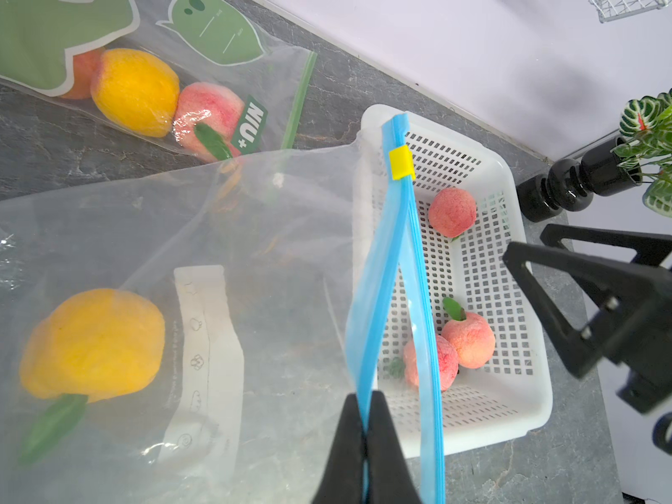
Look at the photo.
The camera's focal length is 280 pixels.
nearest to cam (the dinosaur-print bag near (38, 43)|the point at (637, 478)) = The dinosaur-print bag near (38, 43).
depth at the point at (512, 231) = 0.380 meters.
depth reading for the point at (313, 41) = 0.461 meters.
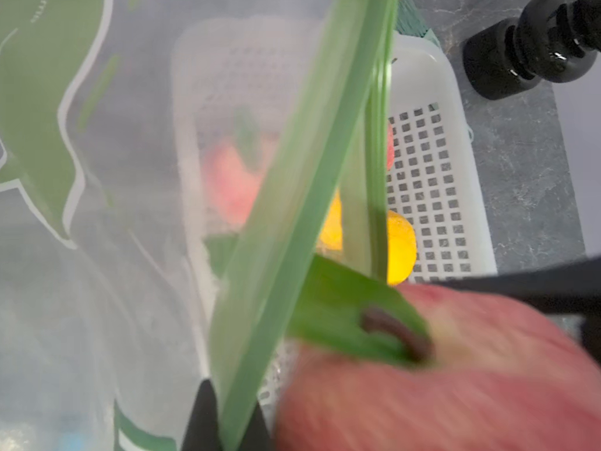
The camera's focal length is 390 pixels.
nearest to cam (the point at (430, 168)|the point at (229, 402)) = The point at (229, 402).
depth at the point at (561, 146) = 0.680 meters.
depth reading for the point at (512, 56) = 0.532 meters.
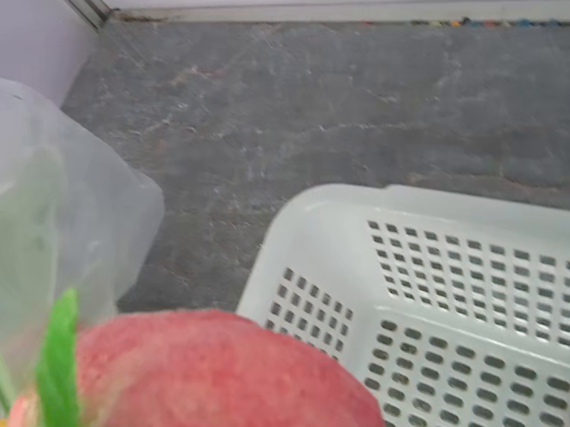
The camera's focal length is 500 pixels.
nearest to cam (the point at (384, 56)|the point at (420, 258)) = The point at (420, 258).
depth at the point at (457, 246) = 0.283 meters.
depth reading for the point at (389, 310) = 0.364 meters.
